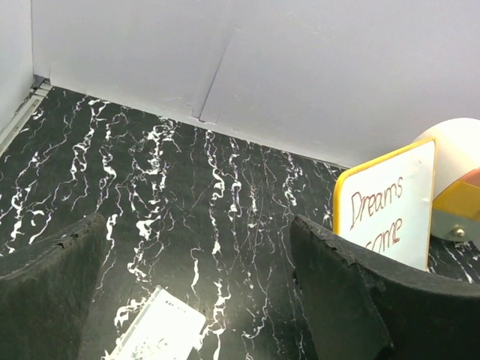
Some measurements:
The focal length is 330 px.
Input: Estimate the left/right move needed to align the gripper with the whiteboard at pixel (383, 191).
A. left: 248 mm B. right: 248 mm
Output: B
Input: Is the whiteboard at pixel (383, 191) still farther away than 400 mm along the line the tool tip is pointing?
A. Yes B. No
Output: B
